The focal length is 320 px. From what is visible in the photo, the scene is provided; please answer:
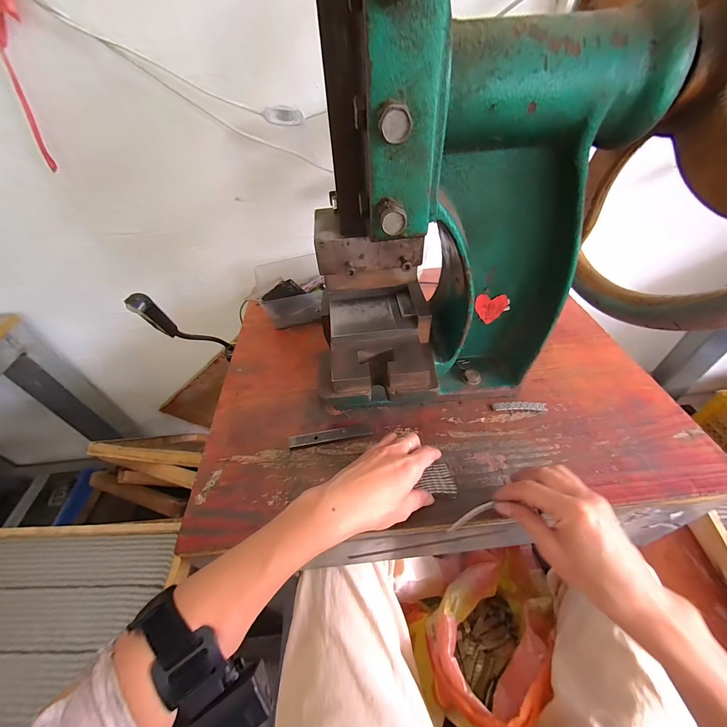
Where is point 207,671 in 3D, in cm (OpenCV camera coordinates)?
(-9.9, 19.7, 20.1)

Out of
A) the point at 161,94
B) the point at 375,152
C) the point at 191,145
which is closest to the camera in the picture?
the point at 375,152

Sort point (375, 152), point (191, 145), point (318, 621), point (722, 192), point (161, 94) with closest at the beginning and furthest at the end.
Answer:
point (375, 152), point (722, 192), point (318, 621), point (161, 94), point (191, 145)

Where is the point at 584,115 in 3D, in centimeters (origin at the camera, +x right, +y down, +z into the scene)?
(16.1, -18.0, 22.9)

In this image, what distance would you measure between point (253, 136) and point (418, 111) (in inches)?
15.53

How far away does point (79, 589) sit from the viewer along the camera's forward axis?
0.441 metres

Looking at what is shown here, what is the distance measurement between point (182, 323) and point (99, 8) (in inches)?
18.80

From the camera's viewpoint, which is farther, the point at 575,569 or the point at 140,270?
the point at 140,270

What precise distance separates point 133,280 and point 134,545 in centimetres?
48.9

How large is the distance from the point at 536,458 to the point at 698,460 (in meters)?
0.169

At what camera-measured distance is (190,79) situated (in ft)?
1.389

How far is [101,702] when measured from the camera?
0.183 meters

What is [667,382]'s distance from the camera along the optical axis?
38.59 inches

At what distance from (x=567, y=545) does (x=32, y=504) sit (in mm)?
1476

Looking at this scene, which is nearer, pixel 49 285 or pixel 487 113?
pixel 487 113

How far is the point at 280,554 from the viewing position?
0.745ft

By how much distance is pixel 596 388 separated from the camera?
16.58 inches

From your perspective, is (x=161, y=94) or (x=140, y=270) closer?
(x=161, y=94)

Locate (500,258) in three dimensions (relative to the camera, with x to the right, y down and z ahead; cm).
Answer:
(15.0, -11.5, 34.5)

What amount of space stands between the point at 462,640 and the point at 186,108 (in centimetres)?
106.4

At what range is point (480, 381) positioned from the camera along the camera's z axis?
0.417 meters

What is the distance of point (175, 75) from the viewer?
0.422 meters

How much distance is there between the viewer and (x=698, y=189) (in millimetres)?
241
